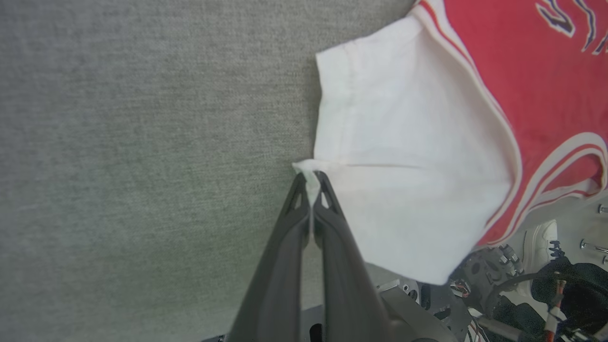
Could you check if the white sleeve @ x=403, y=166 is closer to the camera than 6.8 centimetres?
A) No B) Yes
A)

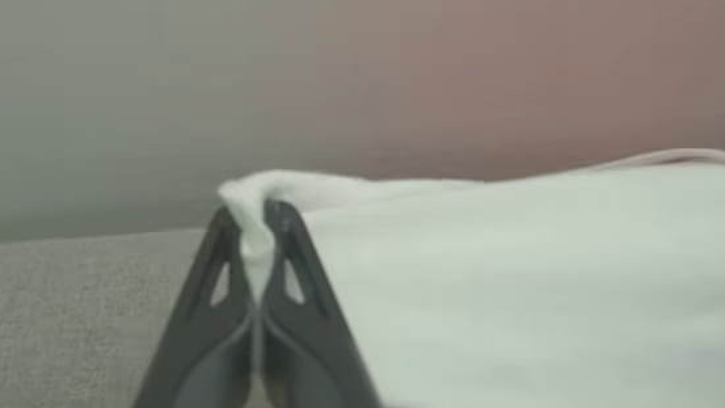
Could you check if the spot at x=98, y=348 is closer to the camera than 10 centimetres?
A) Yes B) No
B)

